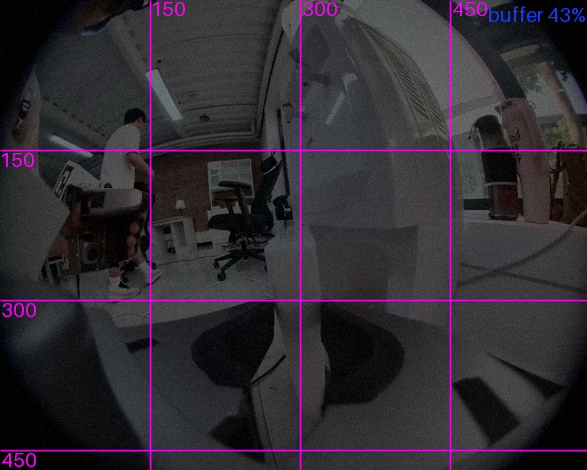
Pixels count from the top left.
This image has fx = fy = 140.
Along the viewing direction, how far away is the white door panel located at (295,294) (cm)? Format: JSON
{"estimate_cm": 9}
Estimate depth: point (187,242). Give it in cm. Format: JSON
{"estimate_cm": 249}
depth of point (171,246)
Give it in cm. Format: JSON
{"estimate_cm": 265}
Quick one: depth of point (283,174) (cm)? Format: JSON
{"estimate_cm": 245}
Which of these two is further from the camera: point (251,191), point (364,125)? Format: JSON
{"estimate": "point (251,191)"}
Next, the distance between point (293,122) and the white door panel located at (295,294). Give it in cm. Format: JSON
{"estimate_cm": 38}
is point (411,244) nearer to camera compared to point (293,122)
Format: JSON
{"estimate": true}
